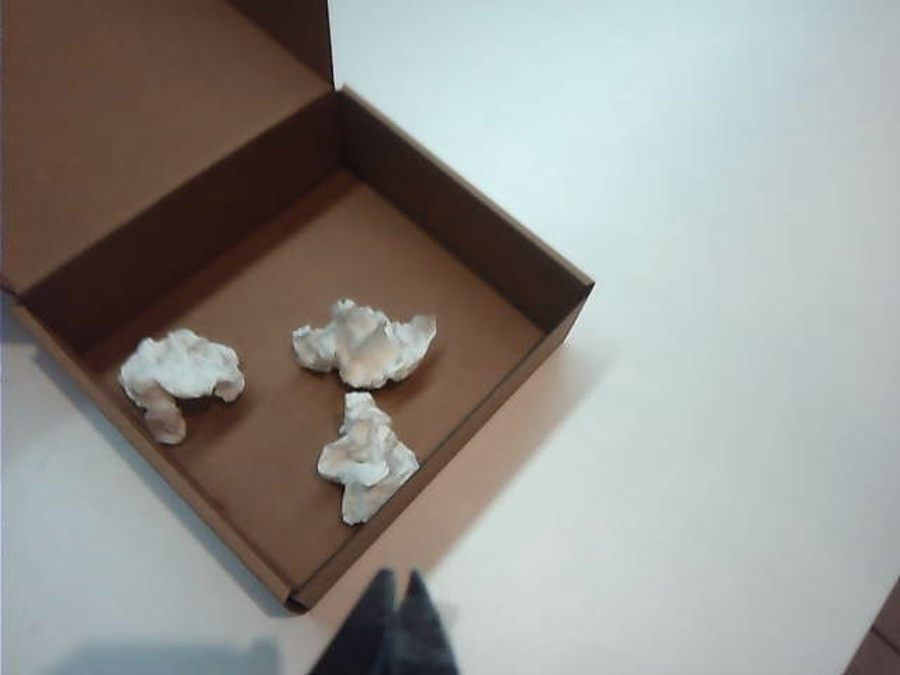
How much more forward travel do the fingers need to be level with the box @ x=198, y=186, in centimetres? It's 26 centimetres.
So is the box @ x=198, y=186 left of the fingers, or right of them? From what I can see, left.
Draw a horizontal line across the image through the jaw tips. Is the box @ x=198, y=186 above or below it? In the image, the box @ x=198, y=186 is above the jaw tips.
